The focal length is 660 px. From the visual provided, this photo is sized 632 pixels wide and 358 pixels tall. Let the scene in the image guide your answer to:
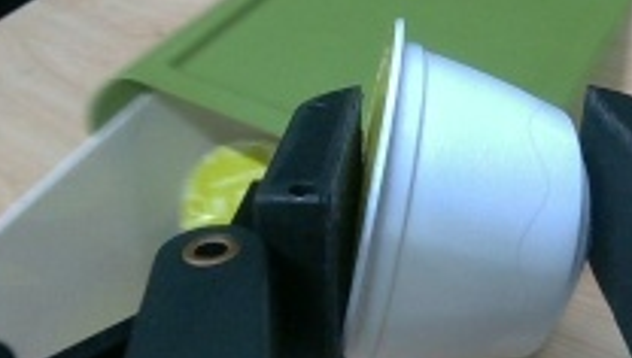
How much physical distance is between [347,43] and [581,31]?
0.08 m

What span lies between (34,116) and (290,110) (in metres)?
0.30

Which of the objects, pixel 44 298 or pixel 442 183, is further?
pixel 44 298

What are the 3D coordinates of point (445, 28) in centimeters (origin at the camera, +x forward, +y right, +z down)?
(22.2, 4.5, -5.2)

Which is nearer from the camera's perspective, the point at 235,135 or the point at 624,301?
the point at 624,301

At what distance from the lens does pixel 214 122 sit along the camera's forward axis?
0.26 m

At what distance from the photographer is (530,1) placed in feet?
0.73

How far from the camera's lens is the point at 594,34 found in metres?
0.20

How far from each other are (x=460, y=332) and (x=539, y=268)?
13 mm

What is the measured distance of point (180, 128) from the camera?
0.837 feet

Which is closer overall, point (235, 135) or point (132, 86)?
point (132, 86)

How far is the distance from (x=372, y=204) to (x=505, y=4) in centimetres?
17.4

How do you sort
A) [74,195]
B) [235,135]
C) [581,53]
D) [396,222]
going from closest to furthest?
[396,222], [581,53], [74,195], [235,135]

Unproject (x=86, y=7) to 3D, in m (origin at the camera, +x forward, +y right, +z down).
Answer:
(0.536, -0.178, -0.136)

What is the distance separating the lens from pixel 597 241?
0.09 metres

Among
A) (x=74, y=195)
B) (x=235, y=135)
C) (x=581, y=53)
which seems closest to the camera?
(x=581, y=53)

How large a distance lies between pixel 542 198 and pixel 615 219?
0.035ft

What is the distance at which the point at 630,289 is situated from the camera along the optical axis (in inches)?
3.09

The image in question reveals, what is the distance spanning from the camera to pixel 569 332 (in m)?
0.27

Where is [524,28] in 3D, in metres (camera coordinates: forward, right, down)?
(0.214, 0.071, -0.051)

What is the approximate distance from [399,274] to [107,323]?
20.1 cm

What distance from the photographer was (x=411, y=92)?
0.268ft

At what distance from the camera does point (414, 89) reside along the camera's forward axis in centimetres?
8.2
